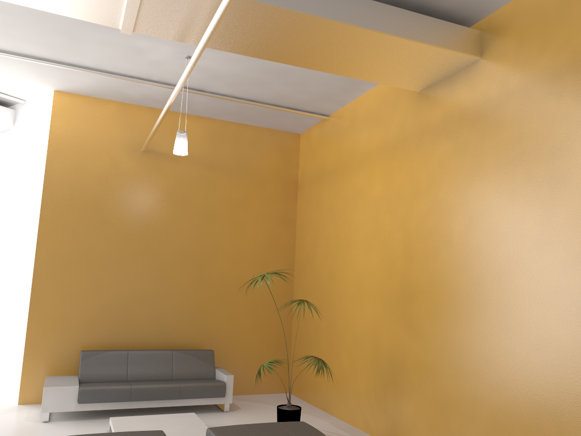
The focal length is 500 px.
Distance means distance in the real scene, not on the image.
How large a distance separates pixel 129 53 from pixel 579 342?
5625mm

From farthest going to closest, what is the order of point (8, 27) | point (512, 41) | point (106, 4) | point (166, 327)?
point (166, 327) > point (8, 27) > point (512, 41) > point (106, 4)

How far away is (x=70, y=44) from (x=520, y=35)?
495 centimetres

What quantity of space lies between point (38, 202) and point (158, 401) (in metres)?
3.31

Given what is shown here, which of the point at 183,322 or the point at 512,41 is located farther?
the point at 183,322

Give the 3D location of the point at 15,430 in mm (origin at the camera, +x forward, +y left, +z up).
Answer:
(5743, 3138, -2419)

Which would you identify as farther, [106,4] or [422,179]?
[422,179]

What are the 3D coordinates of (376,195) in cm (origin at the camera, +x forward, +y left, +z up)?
(656, -112, 30)

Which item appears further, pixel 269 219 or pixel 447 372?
pixel 269 219

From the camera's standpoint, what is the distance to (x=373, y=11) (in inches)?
179

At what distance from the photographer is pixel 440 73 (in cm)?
540

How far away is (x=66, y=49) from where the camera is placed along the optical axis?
20.1ft

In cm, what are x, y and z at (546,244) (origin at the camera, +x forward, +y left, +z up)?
(413, -210, -22)

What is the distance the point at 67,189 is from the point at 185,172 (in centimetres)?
177

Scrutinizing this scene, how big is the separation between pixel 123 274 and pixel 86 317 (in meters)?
0.79

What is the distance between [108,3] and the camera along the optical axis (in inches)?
165

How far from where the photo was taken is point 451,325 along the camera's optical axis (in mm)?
5054

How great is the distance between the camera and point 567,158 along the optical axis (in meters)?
4.03

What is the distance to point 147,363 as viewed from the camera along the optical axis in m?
7.19

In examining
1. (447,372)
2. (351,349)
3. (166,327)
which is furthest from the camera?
(166,327)

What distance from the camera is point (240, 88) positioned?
7.13m

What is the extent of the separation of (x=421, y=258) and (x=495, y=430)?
1876 mm

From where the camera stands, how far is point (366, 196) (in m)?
6.77
